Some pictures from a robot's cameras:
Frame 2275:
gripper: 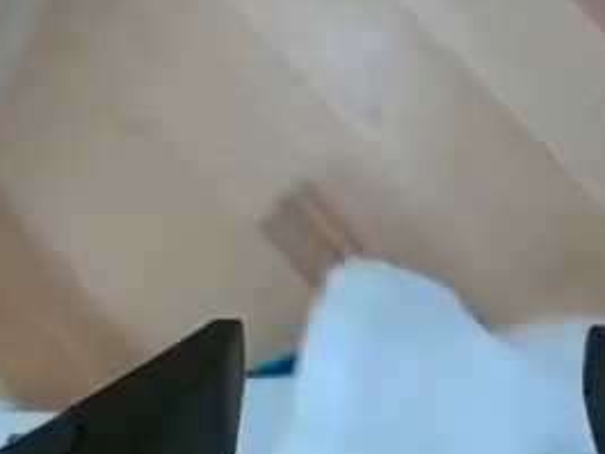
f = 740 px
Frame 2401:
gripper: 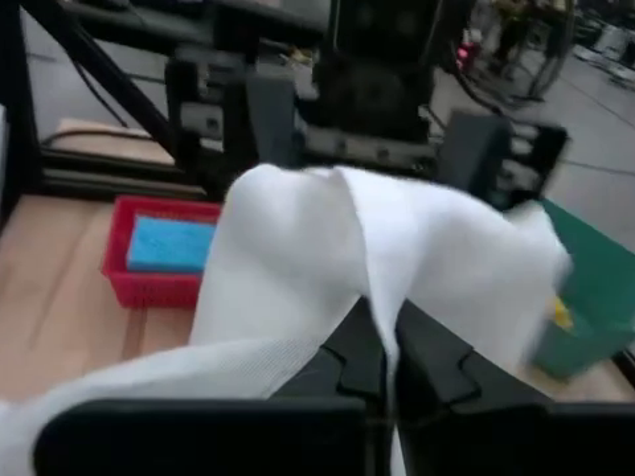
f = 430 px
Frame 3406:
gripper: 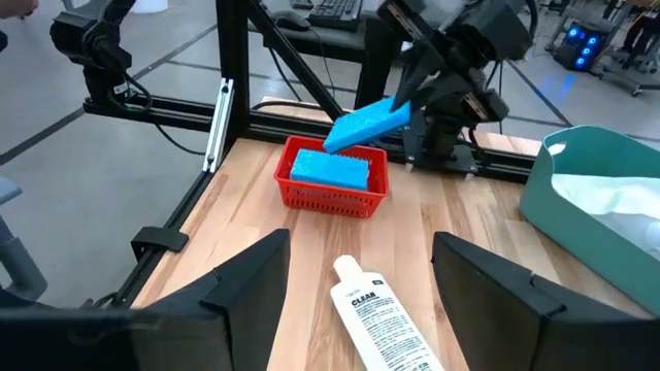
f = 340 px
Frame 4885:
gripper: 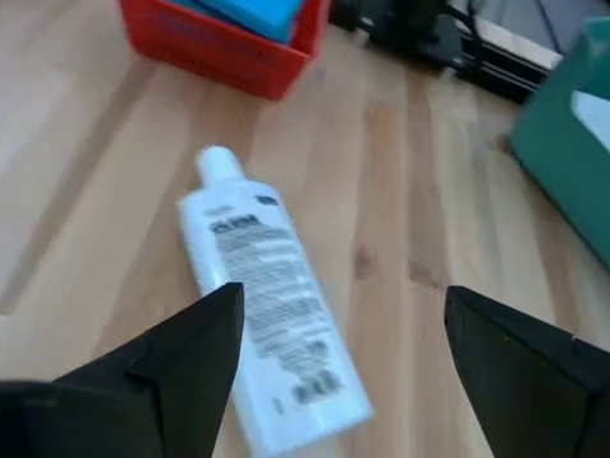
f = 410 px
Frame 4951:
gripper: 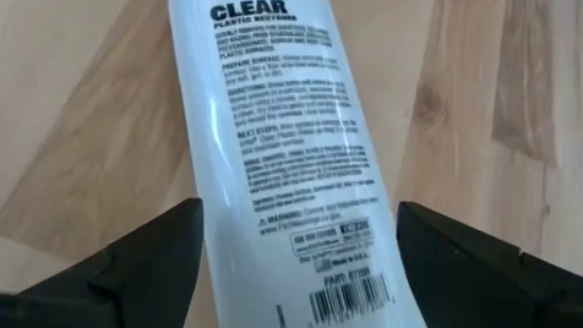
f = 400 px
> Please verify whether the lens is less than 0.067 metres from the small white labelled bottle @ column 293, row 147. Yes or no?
No.
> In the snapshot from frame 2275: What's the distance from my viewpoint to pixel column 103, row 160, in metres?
0.241 metres.
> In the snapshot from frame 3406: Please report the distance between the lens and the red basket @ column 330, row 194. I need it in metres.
0.450 metres.
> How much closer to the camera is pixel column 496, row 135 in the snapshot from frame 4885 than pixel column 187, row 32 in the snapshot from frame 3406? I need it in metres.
3.192 metres.
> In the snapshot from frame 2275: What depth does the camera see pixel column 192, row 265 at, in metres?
0.238 metres.
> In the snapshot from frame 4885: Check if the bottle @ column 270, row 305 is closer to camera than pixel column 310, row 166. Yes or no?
Yes.
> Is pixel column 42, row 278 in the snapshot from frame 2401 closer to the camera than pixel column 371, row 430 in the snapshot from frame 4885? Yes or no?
No.
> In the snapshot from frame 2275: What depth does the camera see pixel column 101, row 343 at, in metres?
0.235 metres.
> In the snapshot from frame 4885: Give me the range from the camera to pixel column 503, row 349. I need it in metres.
0.078 metres.
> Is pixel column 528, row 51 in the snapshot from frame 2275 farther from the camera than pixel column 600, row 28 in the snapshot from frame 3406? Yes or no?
No.
